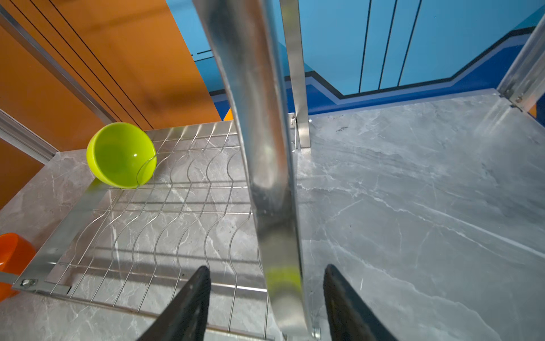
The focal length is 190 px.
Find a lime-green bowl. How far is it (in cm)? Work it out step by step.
Pixel: (122, 160)
Edge pixels: (110, 184), (134, 126)
Apparent span = sqrt((134 - 110)**2 + (184 - 126)**2) = 63 px
Actual span ~ 11.0 cm
Distance from the camera = focal length * actual span / apparent span = 190 * 11.0 / 63 = 33.2 cm
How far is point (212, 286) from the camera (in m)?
0.26
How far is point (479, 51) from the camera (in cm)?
33.4
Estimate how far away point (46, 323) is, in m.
0.28
